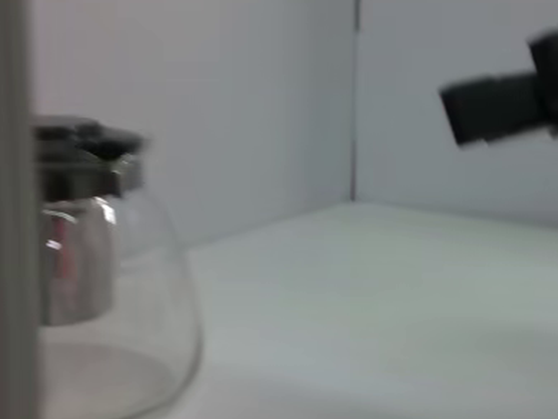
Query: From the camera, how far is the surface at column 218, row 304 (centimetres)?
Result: ~54.2cm.
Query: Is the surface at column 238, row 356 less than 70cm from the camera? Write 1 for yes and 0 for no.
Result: 1
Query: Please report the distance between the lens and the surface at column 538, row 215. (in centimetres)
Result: ~78.0cm.
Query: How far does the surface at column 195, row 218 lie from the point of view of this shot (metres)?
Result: ~0.682m.
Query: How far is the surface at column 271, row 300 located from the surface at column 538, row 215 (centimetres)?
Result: ~33.5cm.
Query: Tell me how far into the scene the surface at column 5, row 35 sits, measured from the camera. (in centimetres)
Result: ~21.1cm.
